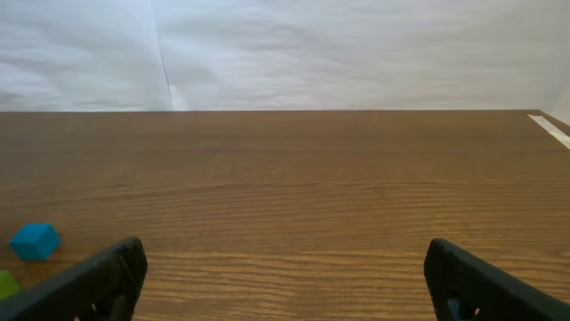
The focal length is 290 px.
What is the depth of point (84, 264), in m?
0.080
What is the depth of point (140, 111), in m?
0.638
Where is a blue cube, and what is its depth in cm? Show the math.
Position in the image: (34, 242)
Endpoints: (22, 228), (49, 255)
Span in pixels = sqrt((49 - 22)**2 + (255 - 228)**2) = 38 px
True span ~ 4.0 cm
Distance = focal length * true span / span in pixels = 290 * 4.0 / 38 = 30.5 cm
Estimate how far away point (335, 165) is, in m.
0.457
